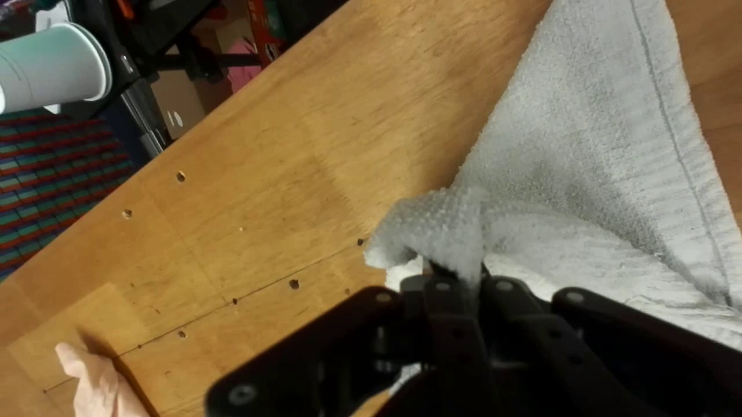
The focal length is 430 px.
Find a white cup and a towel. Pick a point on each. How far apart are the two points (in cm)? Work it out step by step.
White cup: pixel (55, 65), depth ≈ 46.0 cm
Towel: pixel (106, 398), depth ≈ 46.4 cm
Gap across the image ≈ 36.6 cm
Depth gap = 46.4 - 46.0 = 0.4 cm
Total distance = √(gap across the image² + depth gap²) = √(36.6² + 0.4²) = 36.6 cm
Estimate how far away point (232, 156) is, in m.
0.335
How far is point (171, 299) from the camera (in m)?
0.421
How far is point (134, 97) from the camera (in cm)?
140.4
